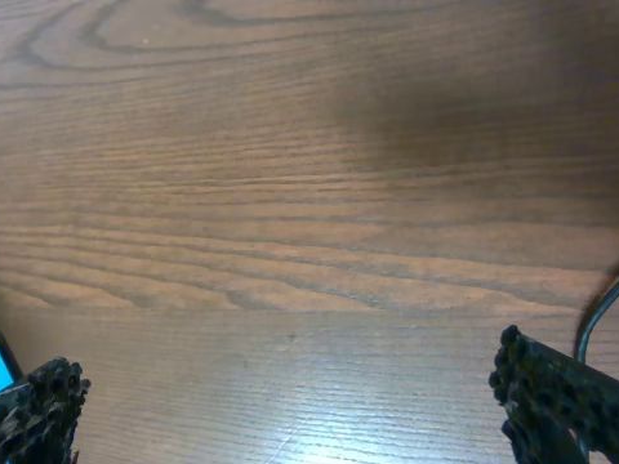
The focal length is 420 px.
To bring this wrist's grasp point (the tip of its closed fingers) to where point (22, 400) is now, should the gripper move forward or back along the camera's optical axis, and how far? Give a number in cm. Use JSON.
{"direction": "back", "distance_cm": 2.4}

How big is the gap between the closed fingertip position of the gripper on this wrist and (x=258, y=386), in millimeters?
194

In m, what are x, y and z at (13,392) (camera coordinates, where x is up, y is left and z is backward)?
(-0.030, 0.055, -0.072)

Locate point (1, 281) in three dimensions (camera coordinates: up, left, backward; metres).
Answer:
(-0.045, 0.275, -0.348)

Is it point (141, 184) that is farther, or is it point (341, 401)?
point (141, 184)

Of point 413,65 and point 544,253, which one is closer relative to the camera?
point 544,253

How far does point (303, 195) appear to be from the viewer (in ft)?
0.945

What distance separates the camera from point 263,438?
10.56 inches

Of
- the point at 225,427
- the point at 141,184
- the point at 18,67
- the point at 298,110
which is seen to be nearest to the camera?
the point at 225,427

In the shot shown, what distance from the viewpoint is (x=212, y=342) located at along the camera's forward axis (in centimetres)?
28.8

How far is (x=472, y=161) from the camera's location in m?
0.264

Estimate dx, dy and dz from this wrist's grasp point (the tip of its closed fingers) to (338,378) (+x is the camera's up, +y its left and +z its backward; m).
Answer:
(-0.057, -0.027, -0.168)

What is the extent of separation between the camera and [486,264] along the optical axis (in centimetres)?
25.3

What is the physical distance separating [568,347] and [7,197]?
447 mm

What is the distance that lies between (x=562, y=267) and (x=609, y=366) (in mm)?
54

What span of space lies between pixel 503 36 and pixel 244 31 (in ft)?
0.598

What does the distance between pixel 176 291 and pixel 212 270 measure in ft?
0.109

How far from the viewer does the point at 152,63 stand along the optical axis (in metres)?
0.341

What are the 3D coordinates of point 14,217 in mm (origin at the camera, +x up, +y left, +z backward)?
(14, 269, -356)

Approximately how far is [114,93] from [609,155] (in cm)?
35.9

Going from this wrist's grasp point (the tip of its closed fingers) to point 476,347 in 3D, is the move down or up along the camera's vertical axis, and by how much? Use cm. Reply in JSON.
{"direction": "down", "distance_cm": 3.1}

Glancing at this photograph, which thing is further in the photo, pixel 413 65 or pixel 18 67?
pixel 18 67

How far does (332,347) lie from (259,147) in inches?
5.81

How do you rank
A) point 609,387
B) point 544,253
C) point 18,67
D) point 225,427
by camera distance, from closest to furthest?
point 609,387 → point 544,253 → point 225,427 → point 18,67

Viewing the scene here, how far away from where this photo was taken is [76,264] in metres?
0.329

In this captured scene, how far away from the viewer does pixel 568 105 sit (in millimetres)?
255

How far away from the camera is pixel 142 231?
0.317 meters
